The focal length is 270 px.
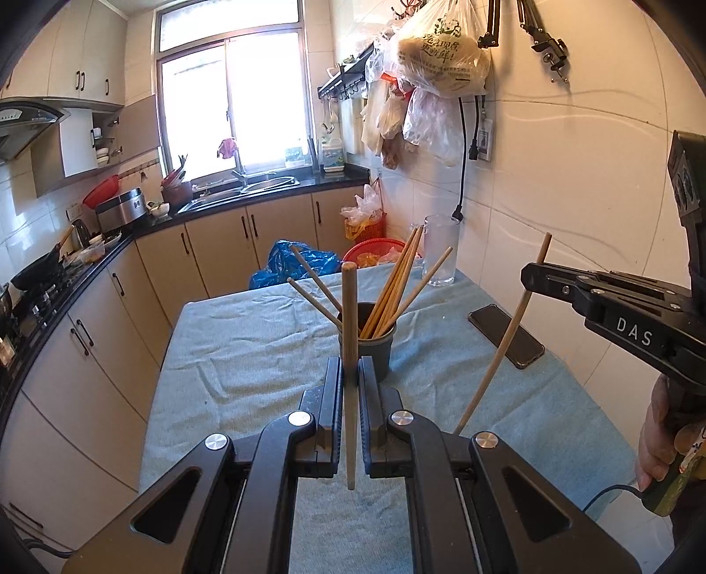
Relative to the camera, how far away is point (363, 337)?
0.392 metres

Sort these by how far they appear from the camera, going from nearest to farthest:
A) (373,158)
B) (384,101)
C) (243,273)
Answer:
(384,101) < (373,158) < (243,273)

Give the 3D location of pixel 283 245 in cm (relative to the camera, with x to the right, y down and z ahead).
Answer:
(-26.4, -19.0, 102.3)

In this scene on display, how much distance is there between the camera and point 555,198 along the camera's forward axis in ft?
1.424

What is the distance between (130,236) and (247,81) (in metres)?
1.358

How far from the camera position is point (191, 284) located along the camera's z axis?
1454mm

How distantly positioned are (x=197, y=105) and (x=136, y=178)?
698 millimetres

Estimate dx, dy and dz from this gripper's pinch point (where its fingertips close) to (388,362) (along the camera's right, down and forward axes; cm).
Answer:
(5.7, 6.8, 26.7)

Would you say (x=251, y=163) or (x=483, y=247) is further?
(x=251, y=163)

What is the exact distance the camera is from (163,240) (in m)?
1.262

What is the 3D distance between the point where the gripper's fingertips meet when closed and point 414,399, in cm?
27.8

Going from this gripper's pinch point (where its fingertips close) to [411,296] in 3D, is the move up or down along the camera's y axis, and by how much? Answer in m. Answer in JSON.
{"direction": "up", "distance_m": 0.032}

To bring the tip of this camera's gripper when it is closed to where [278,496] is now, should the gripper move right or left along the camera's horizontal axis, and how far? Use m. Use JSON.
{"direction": "left", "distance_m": 0.017}

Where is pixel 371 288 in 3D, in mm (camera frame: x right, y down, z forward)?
(46, -12, 620)

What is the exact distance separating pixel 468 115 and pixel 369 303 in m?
0.623

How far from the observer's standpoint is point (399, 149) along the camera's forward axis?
3.307ft

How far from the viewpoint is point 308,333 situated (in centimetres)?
50.1

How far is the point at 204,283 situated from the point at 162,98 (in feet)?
4.914

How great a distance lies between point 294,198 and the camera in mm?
1406

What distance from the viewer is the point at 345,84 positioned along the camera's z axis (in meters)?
1.199

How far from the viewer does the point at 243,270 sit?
4.987ft

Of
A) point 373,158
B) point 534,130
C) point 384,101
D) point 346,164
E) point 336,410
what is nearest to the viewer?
point 336,410

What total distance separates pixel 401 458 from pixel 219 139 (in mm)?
2177

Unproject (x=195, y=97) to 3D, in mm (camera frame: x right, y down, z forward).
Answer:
(-1153, -1453, 1361)

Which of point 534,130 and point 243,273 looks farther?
point 243,273

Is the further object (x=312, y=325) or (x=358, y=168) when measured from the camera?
(x=358, y=168)

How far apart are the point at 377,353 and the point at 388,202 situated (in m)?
1.105
